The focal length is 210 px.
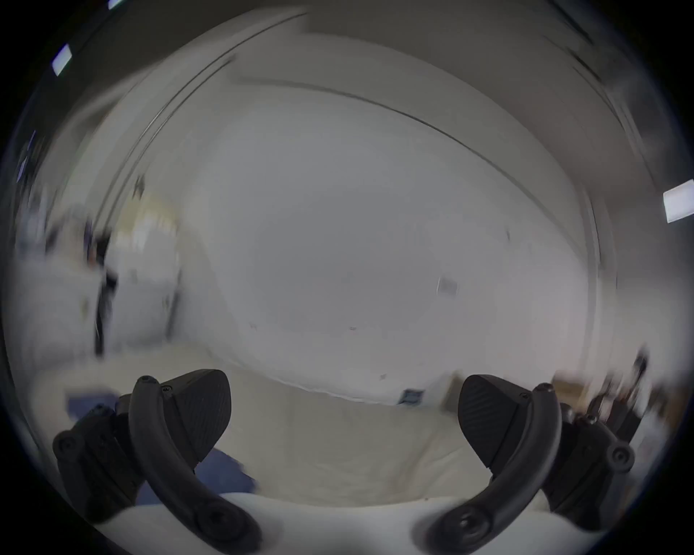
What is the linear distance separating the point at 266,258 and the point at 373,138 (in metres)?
1.390

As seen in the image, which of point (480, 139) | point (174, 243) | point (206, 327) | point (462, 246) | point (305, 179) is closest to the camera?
point (174, 243)

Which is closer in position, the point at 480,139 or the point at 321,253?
the point at 321,253

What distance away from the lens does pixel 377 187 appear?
150.4 cm

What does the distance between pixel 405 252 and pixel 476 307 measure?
0.841 m

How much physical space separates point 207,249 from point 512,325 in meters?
2.837

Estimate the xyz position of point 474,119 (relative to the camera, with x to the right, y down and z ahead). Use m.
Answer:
(1.464, -1.841, 1.588)

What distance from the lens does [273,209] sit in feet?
4.430

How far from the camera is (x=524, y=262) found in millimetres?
1769

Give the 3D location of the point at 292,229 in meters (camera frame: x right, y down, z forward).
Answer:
(-0.382, -0.335, 1.361)

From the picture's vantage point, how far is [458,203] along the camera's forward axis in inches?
64.59

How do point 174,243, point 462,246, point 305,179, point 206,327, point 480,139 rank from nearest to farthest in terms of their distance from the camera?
point 174,243 → point 206,327 → point 305,179 → point 462,246 → point 480,139

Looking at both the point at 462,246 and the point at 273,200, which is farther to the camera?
the point at 462,246

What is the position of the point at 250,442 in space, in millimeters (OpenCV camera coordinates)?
(-321, 545, 485)

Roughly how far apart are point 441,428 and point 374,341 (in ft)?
2.557

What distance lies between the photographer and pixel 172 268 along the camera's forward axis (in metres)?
1.005

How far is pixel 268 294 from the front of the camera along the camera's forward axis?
4.245ft

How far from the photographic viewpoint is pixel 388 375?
54.44 inches

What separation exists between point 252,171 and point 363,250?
1.068 meters

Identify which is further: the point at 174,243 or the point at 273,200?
the point at 273,200

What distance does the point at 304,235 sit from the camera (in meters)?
1.370

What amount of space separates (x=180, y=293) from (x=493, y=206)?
9.703 ft

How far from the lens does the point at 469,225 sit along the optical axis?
64.52 inches
